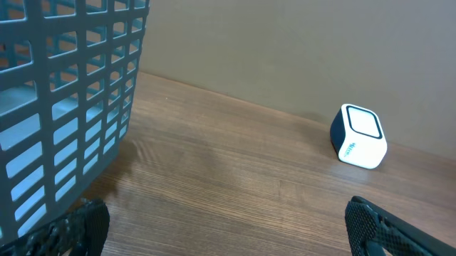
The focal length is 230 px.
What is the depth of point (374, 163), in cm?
47.0
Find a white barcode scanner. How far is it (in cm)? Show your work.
Location: (358, 141)
Endpoints: (330, 127), (386, 145)
Apparent size = sqrt((386 - 330)^2 + (145 - 127)^2) = 59 px
Physical size: about 11.9 cm
Depth = focal length * physical size / apparent size = 230 * 11.9 / 59 = 46.4 cm
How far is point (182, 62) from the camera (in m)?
0.60
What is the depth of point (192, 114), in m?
0.49
